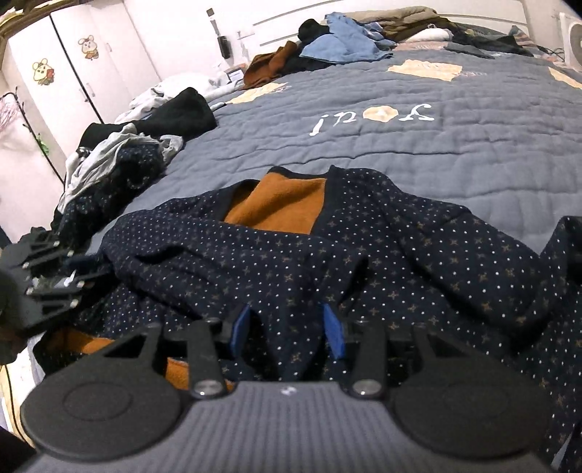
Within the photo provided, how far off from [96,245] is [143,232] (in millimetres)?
214

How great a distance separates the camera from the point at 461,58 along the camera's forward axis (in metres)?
0.578

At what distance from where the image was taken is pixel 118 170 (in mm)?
420

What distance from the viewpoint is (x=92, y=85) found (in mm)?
1391

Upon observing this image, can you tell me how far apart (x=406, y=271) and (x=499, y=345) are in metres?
0.080

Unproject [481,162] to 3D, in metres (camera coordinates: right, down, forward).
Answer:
(0.212, -0.091, 0.232)

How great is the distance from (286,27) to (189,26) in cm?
87.8

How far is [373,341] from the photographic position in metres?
0.077

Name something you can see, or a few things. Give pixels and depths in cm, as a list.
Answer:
- navy dotted garment (363, 250): 18.6 cm
- grey-blue quilt (454, 160): 25.0 cm

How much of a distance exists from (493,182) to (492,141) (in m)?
0.091

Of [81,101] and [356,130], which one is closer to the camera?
[356,130]

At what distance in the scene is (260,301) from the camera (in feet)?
0.529

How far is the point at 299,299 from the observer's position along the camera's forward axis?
0.156 meters

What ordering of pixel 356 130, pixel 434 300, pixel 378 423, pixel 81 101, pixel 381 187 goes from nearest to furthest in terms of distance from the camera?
pixel 378 423
pixel 434 300
pixel 381 187
pixel 356 130
pixel 81 101

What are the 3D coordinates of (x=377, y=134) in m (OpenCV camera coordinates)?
(0.120, -0.148, 0.329)

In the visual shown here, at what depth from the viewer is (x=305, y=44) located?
2.826 feet

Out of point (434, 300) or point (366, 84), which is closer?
point (434, 300)

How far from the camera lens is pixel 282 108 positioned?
53.3 centimetres
